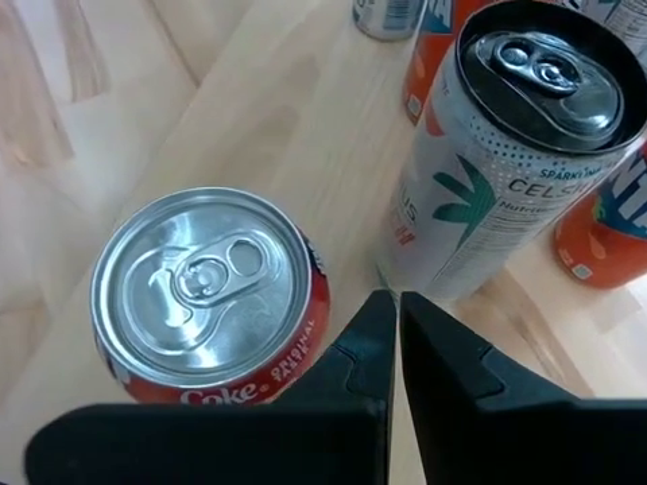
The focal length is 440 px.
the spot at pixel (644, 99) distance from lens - 4.2 inches
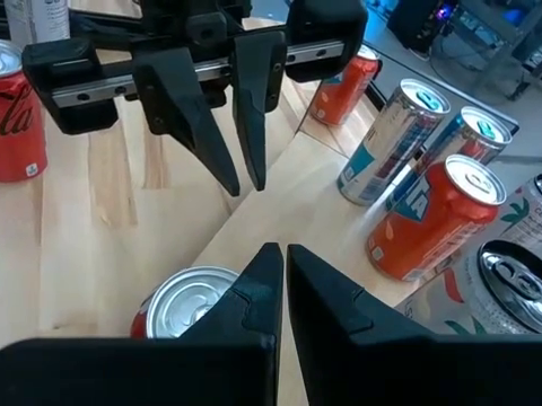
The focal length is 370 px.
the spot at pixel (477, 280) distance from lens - 7.2 inches
